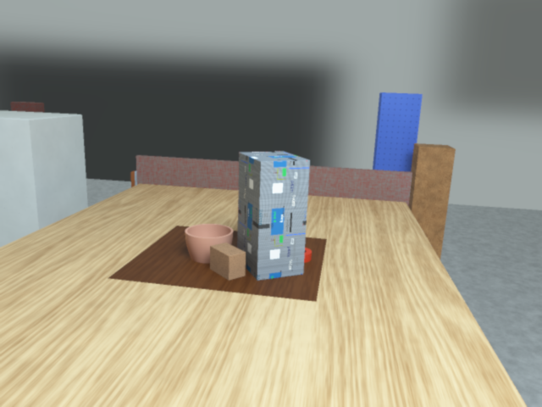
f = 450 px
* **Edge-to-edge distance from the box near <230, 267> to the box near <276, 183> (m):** 0.016
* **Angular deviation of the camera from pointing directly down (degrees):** 76
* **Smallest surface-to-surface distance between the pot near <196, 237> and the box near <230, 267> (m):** 0.012
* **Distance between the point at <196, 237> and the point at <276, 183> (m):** 0.234
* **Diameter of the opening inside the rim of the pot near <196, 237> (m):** 0.102
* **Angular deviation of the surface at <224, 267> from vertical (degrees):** 0
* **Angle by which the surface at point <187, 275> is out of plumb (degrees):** 90
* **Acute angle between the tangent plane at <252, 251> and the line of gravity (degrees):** 0
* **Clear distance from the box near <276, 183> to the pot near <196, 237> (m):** 0.011
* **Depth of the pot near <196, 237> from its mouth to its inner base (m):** 0.060
